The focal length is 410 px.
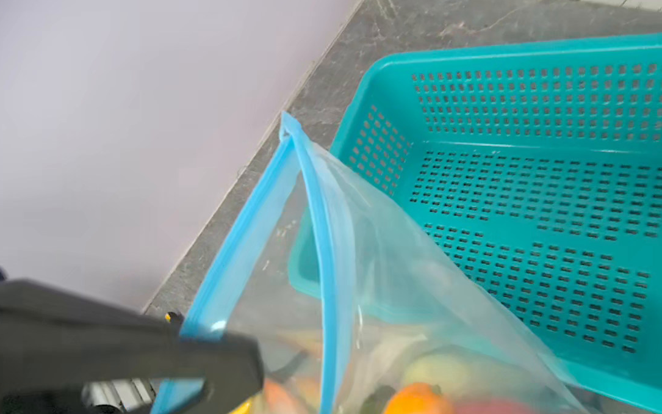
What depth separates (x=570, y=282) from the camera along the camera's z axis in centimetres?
35.1

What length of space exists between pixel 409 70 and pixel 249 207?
35.5 cm

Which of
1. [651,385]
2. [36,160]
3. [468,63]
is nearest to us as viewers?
[651,385]

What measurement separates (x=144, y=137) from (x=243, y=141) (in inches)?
6.00

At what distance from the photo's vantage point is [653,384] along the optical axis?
0.725ft

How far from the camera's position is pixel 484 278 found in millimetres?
397

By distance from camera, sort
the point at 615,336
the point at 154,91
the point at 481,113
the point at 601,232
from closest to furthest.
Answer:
the point at 615,336 → the point at 601,232 → the point at 481,113 → the point at 154,91

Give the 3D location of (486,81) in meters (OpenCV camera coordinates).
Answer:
(0.158, -0.117, 0.408)

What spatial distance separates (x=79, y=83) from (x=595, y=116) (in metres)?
0.611

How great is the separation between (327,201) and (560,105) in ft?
1.127

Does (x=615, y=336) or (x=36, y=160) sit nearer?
(x=615, y=336)

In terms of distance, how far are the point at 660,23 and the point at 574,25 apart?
3.45 inches

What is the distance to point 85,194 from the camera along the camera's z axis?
63.2cm

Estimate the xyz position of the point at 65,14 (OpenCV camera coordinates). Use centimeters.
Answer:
(-31.1, -21.1, 55.5)

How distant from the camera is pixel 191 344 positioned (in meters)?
0.125

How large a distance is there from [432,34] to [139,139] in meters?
0.449

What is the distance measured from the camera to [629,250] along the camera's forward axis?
0.335 meters

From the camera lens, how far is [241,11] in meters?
0.674

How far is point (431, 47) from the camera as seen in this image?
594 mm

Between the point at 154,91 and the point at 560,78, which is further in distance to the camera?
the point at 154,91

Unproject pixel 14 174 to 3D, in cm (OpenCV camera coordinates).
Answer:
(-39.5, -3.4, 57.9)

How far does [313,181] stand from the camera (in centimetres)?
13.6
